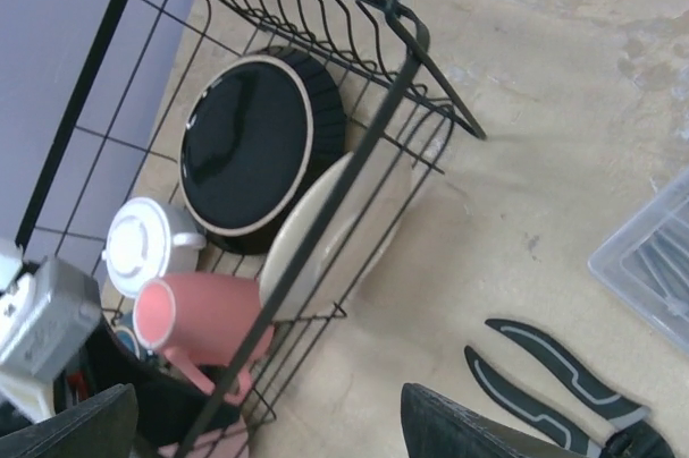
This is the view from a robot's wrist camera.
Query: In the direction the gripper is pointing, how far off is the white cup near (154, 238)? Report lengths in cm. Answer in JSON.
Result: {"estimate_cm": 30.4}
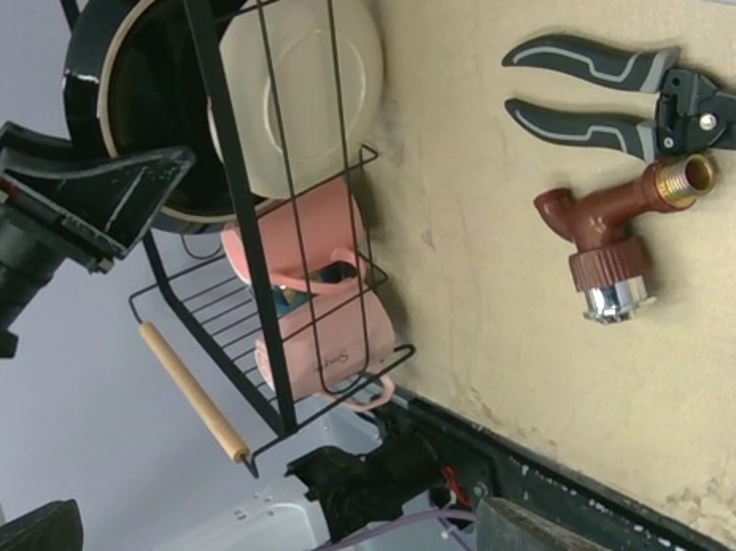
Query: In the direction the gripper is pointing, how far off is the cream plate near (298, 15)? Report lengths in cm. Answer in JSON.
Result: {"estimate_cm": 37.0}
